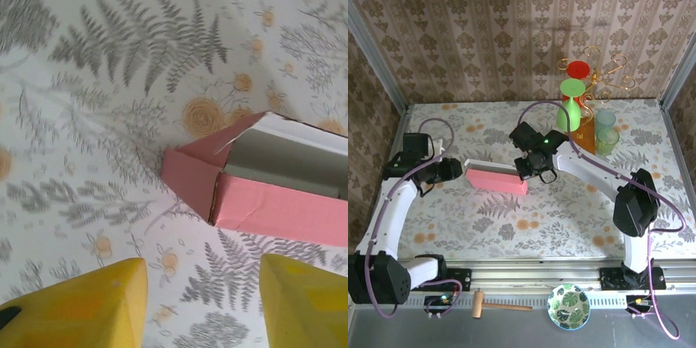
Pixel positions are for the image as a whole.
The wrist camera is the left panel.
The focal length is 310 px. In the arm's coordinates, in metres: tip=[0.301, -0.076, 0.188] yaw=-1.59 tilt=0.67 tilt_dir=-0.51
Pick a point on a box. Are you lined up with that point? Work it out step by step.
Box: pixel (321, 215)
Spot straight below the gripper: (129, 225)
Offset right in the picture ≈ 0.082 m
Offset up in the picture ≈ 0.012 m
Picture right, in the arm's axes = (cos(yaw), sin(yaw)) = (cos(-1.59), sin(-1.59)) = (-0.019, -1.000)
Picture up, in the arm's axes = (-sin(yaw), cos(yaw)) = (1.000, -0.019)
Move = offset right × picture right + offset up × picture up = 0.082 × (-0.019, -1.000) + 0.012 × (1.000, -0.019) = (0.010, -0.082) m
New position = tip + move = (0.301, -0.076) + (0.010, -0.082) = (0.311, -0.158) m
Length of the move = √(0.010² + (-0.082)²) = 0.083 m
Lined up (within 0.02 m)? 0.083 ≥ 0.02, so no
